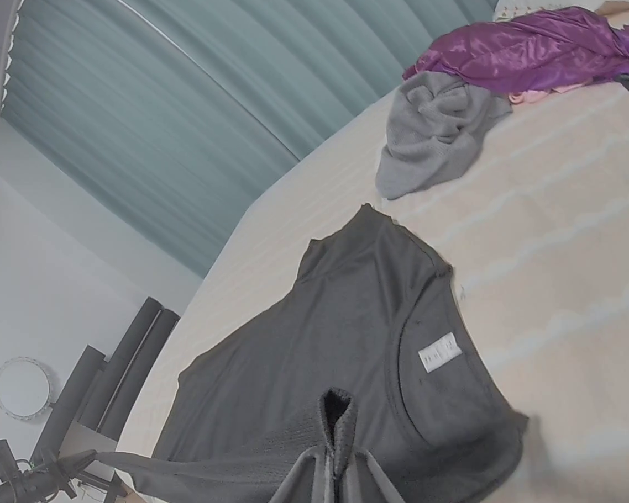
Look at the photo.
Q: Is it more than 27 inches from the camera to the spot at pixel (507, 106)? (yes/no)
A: no
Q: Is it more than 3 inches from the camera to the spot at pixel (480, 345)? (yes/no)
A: yes
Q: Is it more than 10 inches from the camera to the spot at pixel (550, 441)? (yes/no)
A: no
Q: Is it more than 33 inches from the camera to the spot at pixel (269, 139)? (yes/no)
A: yes
